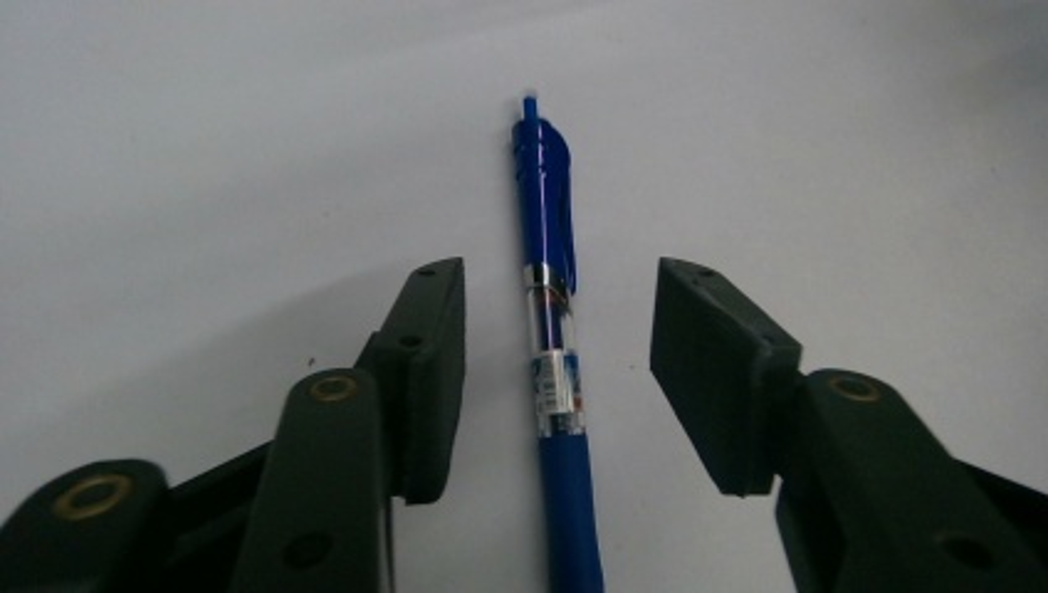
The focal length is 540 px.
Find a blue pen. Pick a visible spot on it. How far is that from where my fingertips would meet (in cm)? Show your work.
Where the fingertips would meet: pixel (572, 327), depth: about 11.2 cm
Blue pen: pixel (540, 147), depth: about 14.8 cm
Forward = object depth - fingertip depth = 14.8 - 11.2 = 3.6 cm
Right of the fingertips: about -0.6 cm
Down from the fingertips: about -4.8 cm
Total distance = sqrt(forward^2 + right^2 + down^2) = sqrt(3.6^2 + (-0.6)^2 + (-4.8)^2) = 6.0 cm
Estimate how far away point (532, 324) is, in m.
0.14
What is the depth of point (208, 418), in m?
0.12
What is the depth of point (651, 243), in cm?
16.2
